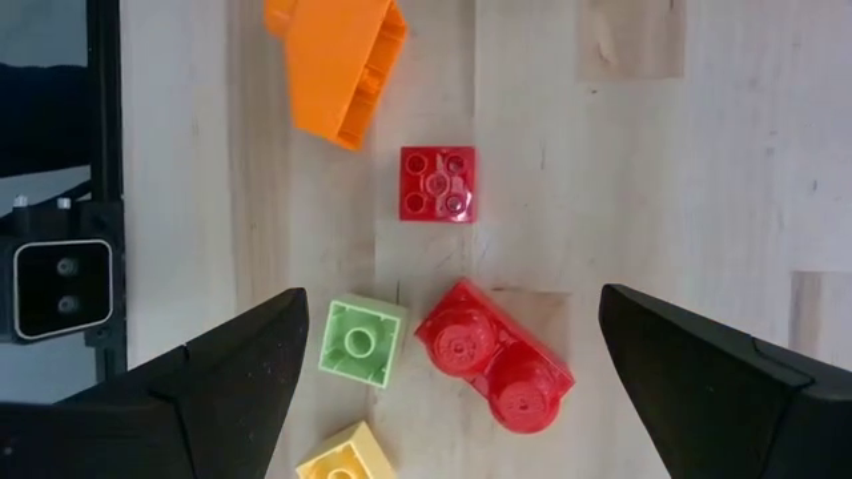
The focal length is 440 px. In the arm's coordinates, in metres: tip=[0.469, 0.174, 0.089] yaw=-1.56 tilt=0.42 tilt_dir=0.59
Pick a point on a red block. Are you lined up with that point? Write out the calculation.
Red block: at (486, 351)
Where the gripper would land: (494, 275)
Offset right in the image ≈ 0.000 m
Offset up in the image ≈ -0.026 m
Image right, in the arm's axes = (cos(yaw), sin(yaw)) = (cos(-1.56), sin(-1.56)) = (0.011, -1.000)
Image up, in the arm's axes = (-sin(yaw), cos(yaw)) = (1.000, 0.011)
Move = offset right × image right + offset up × image up = 0.000 × (0.011, -1.000) + (-0.026) × (1.000, 0.011) = (-0.026, 0.000) m
Target = tip + move = (0.469, 0.174) + (-0.026, 0.000) = (0.443, 0.174) m
Distance to move = √((-0.026)² + 0.000²) = 0.026 m
Lined up (within 0.02 m)? 0.026 ≥ 0.02, so no
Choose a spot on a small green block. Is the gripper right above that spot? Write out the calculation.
Small green block: at (365, 319)
Where the gripper would land: (494, 275)
Offset right in the image ≈ -0.053 m
Offset up in the image ≈ -0.018 m
Image right, in the arm's axes = (cos(yaw), sin(yaw)) = (cos(-1.56), sin(-1.56)) = (0.011, -1.000)
Image up, in the arm's axes = (-sin(yaw), cos(yaw)) = (1.000, 0.011)
Move = offset right × image right + offset up × image up = -0.053 × (0.011, -1.000) + (-0.018) × (1.000, 0.011) = (-0.019, 0.053) m
Target = tip + move = (0.469, 0.174) + (-0.019, 0.053) = (0.450, 0.227) m
Distance to move = √((-0.019)² + 0.053²) = 0.056 m
Lined up (within 0.02 m)? 0.056 ≥ 0.02, so no
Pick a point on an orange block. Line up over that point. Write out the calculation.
Orange block: at (341, 35)
Where the gripper would land: (494, 275)
Offset right in the image ≈ -0.058 m
Offset up in the image ≈ 0.098 m
Image right, in the arm's axes = (cos(yaw), sin(yaw)) = (cos(-1.56), sin(-1.56)) = (0.011, -1.000)
Image up, in the arm's axes = (-sin(yaw), cos(yaw)) = (1.000, 0.011)
Move = offset right × image right + offset up × image up = -0.058 × (0.011, -1.000) + 0.098 × (1.000, 0.011) = (0.097, 0.059) m
Target = tip + move = (0.469, 0.174) + (0.097, 0.059) = (0.566, 0.233) m
Distance to move = √(0.097² + 0.059²) = 0.114 m
Lined up before moving (within 0.02 m)? 0.114 ≥ 0.02, so no
